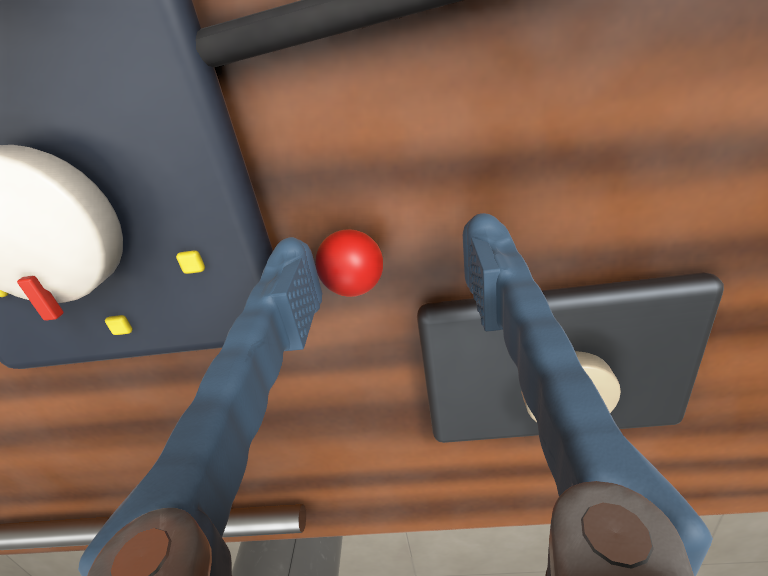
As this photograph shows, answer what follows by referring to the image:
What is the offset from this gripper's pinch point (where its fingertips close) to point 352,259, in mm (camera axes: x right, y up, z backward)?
(-15, 1, 7)

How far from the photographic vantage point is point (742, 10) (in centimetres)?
14.4

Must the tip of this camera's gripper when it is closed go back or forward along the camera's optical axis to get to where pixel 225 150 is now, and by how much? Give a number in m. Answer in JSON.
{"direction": "back", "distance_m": 0.018}

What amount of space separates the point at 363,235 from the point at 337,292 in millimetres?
27

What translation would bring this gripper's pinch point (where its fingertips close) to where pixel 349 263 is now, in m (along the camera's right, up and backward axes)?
(-0.016, 0.000, 0.008)

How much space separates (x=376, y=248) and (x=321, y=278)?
2.7cm

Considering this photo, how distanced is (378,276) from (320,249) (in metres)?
0.03

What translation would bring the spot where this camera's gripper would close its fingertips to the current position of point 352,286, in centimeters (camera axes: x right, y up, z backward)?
(-1.5, -1.0, 0.3)

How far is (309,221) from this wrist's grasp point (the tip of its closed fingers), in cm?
4.3

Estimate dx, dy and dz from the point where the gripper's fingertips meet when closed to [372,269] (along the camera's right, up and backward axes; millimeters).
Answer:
(-7, -3, 3)

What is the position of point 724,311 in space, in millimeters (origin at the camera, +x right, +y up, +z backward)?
(170, -12, -208)

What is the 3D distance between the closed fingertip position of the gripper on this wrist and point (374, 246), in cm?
0.9

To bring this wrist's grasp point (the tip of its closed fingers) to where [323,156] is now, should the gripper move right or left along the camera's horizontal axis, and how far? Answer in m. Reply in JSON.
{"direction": "left", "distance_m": 0.027}

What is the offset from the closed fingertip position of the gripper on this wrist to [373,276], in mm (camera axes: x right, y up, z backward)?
(-7, -6, 2)

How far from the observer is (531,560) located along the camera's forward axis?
1.78m

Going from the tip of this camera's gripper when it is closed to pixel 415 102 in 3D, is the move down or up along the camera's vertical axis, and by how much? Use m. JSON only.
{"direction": "up", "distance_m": 0.061}

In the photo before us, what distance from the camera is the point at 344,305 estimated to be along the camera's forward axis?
0.21 meters

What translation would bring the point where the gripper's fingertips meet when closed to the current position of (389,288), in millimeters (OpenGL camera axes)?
(0, -11, -30)

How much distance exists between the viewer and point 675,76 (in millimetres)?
155

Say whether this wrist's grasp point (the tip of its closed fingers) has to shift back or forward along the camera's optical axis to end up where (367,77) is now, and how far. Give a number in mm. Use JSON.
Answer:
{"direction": "back", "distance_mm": 19}
